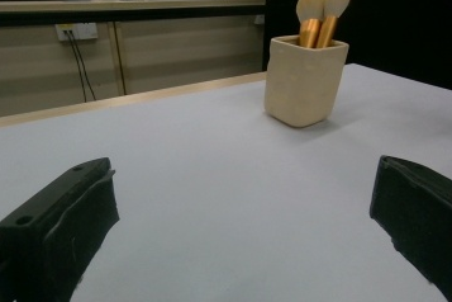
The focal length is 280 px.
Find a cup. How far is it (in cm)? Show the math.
Location: (303, 76)
Opposite edges: (299, 125), (309, 49)
Span in pixels = sqrt((309 - 299)^2 + (125 - 49)^2) = 77 px
Physical span: about 10.1 cm
Depth = focal length * physical span / span in pixels = 280 * 10.1 / 77 = 36.7 cm
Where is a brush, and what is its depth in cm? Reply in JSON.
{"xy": [332, 12], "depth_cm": 36.6}
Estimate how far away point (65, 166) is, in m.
0.300
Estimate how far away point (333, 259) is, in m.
0.213
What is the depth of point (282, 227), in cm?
23.8
